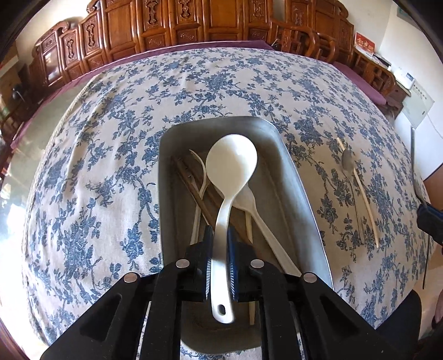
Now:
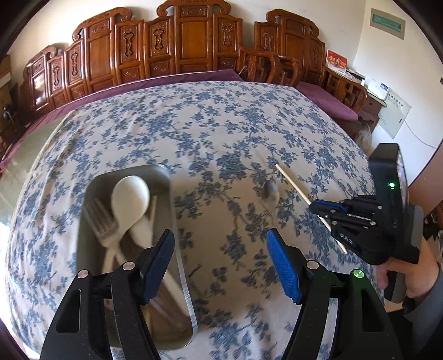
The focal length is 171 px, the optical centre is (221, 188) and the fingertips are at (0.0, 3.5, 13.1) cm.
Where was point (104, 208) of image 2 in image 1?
[184, 167]
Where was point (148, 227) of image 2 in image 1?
[248, 189]
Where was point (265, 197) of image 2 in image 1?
[344, 164]
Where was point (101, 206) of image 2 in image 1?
[180, 164]
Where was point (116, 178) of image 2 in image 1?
[200, 129]
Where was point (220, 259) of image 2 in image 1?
[319, 222]
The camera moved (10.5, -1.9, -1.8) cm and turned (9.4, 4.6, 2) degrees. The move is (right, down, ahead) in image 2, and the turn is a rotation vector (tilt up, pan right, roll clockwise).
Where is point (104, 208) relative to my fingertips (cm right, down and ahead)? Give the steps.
Match in image 1: (184, 167)
Lens distortion: too large to triangulate
Estimated depth: about 20.3 cm
Right of the camera: about -16.8 cm
Down from the camera: about 2.9 cm
From the fingertips = (right, down, depth) - fingertips = (-16.8, 2.9, 20.3) - (0.0, 3.5, 13.1) = (-16.8, -0.6, 7.2) cm
Would the fingertips close on that exact spot? no
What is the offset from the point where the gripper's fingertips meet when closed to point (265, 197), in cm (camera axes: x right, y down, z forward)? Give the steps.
Match in image 1: (344, 164)
Lens distortion: too large to triangulate
Estimated depth: about 25.3 cm
Right of the camera: about 6.7 cm
Down from the camera: about 1.3 cm
From the fingertips = (right, down, depth) - fingertips = (6.7, 1.3, 25.3) - (0.0, 3.5, 13.1) = (6.7, -2.2, 12.2) cm
Would the fingertips close on that exact spot? no
